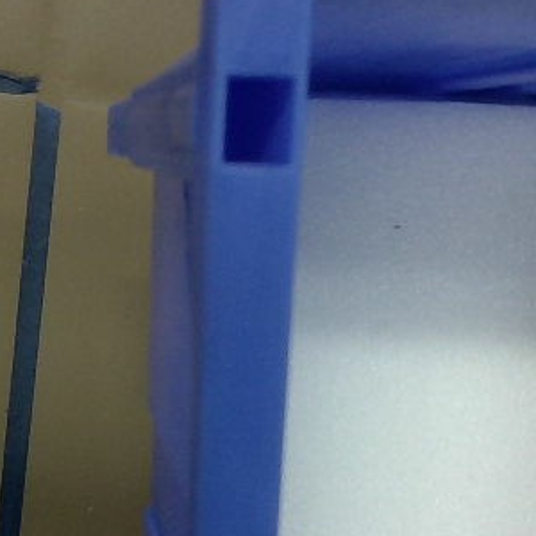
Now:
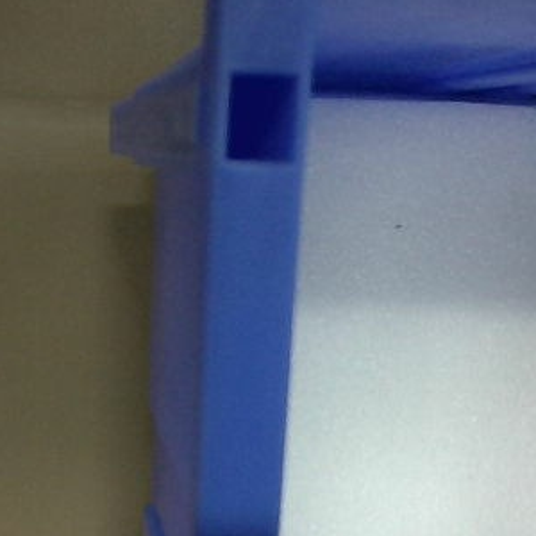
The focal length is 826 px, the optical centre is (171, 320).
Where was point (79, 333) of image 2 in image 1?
out of view
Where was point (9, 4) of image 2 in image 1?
out of view
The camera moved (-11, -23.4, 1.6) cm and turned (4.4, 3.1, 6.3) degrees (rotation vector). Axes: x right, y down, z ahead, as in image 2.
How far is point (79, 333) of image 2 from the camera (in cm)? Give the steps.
In image 1: out of view, so can't triangulate
Depth by eye ≈ 28.7 cm
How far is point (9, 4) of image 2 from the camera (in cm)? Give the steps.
In image 1: out of view, so can't triangulate
Depth by eye ≈ 27.4 cm
